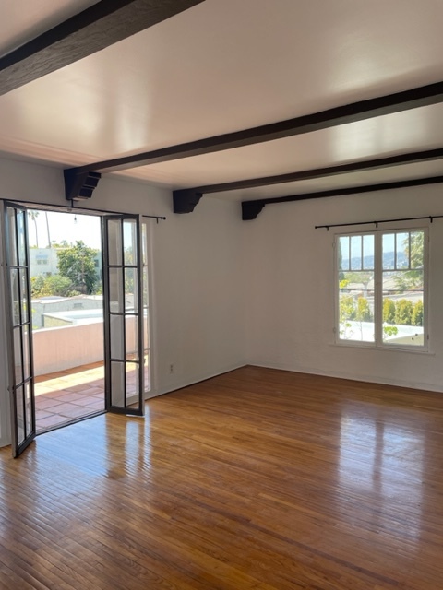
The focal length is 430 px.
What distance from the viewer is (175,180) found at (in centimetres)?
503

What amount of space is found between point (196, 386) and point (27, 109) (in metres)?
4.11

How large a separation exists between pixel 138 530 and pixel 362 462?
1.88 metres

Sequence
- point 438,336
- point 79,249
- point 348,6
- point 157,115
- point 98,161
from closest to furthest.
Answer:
1. point 348,6
2. point 157,115
3. point 98,161
4. point 438,336
5. point 79,249

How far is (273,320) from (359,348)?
1.38 metres

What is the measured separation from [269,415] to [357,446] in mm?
1101

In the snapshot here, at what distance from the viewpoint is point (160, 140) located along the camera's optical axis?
11.1 feet

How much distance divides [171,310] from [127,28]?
426cm

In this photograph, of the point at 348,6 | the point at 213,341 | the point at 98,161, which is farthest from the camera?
the point at 213,341

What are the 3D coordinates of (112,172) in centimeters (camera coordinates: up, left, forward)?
(126, 113, 446)

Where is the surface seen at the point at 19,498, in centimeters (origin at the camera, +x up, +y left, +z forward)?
(-144, 142, 305)

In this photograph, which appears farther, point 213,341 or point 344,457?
point 213,341

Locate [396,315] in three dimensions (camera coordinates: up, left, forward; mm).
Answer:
(-274, -2309, 5711)

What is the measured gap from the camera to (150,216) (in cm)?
530

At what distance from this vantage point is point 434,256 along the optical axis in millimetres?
5383

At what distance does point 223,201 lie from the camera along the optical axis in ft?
21.5

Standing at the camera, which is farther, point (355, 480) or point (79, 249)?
point (79, 249)

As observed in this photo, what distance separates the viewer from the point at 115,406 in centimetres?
494

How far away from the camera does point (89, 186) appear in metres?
4.33

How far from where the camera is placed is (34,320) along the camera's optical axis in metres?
7.34

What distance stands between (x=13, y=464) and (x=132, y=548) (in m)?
1.65

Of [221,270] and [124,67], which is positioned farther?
[221,270]

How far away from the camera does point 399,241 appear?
5652mm
